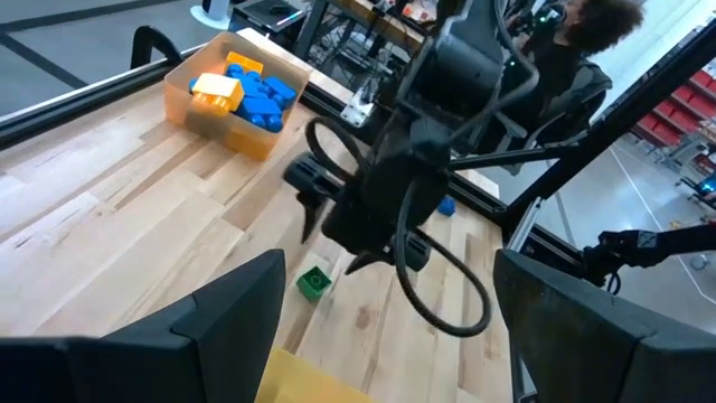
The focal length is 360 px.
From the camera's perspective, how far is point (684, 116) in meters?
4.320

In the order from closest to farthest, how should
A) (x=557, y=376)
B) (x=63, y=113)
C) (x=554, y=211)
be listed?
(x=557, y=376) < (x=63, y=113) < (x=554, y=211)

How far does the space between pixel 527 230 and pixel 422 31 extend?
1.277 metres

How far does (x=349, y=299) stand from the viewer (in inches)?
19.82

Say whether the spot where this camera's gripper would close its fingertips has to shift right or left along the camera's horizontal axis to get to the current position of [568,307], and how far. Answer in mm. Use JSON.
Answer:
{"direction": "right", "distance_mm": 33}

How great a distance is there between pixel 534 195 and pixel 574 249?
0.231 metres

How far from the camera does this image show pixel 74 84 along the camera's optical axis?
1663 millimetres

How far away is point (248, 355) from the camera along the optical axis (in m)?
0.080

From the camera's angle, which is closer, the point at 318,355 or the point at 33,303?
the point at 33,303

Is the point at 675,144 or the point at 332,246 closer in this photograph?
the point at 332,246

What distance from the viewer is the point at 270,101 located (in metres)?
0.613

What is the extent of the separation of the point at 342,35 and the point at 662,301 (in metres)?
3.466

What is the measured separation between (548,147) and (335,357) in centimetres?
56.7

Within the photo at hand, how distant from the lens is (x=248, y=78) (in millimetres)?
629

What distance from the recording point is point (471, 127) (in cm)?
31.1

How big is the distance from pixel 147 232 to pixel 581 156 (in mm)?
742

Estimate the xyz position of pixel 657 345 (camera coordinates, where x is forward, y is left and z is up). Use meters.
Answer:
(0.056, -0.046, -0.022)

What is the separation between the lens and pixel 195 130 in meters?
0.572

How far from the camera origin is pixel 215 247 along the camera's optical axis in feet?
1.507

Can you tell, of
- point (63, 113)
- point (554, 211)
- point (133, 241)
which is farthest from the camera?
point (554, 211)

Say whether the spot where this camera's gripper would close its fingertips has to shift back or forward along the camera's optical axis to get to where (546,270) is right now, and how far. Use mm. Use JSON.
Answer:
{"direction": "back", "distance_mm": 21}

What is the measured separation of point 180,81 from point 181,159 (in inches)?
5.33

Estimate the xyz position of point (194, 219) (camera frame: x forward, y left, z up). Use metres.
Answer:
(0.471, 0.217, -0.020)

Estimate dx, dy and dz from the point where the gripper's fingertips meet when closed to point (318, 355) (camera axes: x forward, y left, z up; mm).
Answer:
(320, 60, -160)

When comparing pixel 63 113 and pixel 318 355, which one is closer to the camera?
pixel 318 355

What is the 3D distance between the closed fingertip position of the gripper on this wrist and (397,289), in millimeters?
464

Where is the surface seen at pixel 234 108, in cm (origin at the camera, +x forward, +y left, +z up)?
(56.1, 19.5, 15.0)
